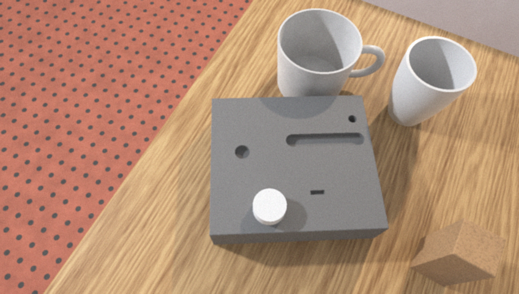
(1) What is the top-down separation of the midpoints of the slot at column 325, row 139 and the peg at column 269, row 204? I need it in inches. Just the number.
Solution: 3.9
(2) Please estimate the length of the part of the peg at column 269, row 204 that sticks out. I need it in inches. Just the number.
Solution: 0.6
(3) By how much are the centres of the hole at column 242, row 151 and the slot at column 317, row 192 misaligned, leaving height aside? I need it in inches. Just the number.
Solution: 3.5
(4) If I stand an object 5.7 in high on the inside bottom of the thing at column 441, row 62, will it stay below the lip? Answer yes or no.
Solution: no
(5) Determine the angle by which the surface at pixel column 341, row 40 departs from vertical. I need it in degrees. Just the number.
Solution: 4
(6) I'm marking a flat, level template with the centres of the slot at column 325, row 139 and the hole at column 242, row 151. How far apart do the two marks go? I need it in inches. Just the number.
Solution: 3.6
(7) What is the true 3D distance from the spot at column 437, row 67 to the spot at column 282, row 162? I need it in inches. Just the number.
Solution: 8.7
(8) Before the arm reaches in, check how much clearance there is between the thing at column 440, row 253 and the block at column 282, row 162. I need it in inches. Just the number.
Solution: 1.7
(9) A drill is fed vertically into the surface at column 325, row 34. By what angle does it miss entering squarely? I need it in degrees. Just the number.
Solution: 86
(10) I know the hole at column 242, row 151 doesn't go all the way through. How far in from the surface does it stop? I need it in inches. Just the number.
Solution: 0.3
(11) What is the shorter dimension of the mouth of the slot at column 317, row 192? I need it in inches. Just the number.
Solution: 0.2
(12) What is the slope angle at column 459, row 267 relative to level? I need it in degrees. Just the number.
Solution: 90
